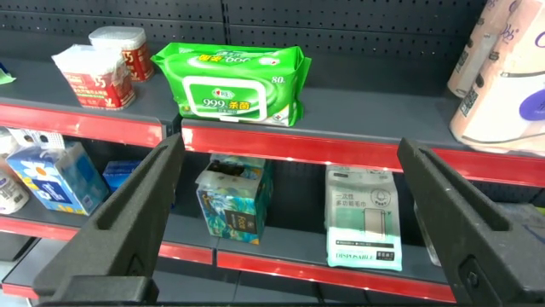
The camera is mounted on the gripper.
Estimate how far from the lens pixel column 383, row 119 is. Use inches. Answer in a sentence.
Along the camera's viewing axis, pixel column 383, row 119 is 17.2 in out.

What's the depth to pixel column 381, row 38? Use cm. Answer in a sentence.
The camera sees pixel column 381, row 38 at a depth of 57.0 cm.

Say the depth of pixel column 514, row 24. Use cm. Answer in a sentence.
Pixel column 514, row 24 lies at roughly 31.2 cm from the camera.

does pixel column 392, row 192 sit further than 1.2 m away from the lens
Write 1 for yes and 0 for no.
0

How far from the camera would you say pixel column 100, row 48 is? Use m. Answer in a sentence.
Pixel column 100, row 48 sits 0.427 m from the camera.

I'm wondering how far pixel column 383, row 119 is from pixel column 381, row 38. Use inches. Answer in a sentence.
A straight line from pixel column 381, row 38 to pixel column 383, row 119 would be 9.1 in long.

